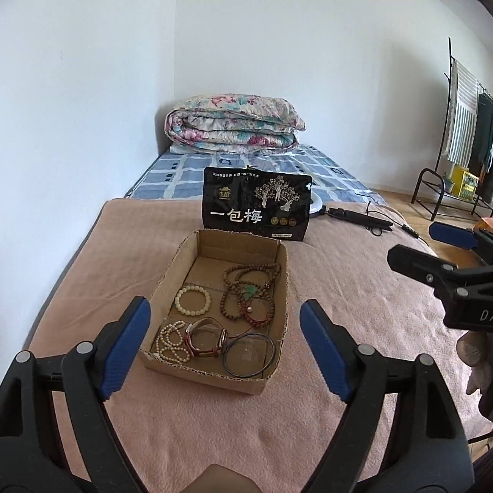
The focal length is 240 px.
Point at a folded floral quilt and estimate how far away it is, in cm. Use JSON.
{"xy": [233, 125], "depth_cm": 111.2}
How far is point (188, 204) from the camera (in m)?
0.64
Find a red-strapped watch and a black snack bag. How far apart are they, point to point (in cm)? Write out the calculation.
Red-strapped watch: at (205, 338), depth ≈ 31.0 cm
Black snack bag: at (256, 211), depth ≈ 50.1 cm
Gap across the image ≈ 22.3 cm
Depth gap = 50.1 − 31.0 = 19.1 cm
Straight-line distance = √(gap across the image² + depth gap²) = √(22.3² + 19.1²) = 29.4 cm
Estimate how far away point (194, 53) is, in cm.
121.5
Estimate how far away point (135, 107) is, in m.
0.76
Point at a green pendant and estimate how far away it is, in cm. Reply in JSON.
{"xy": [250, 294], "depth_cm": 37.6}
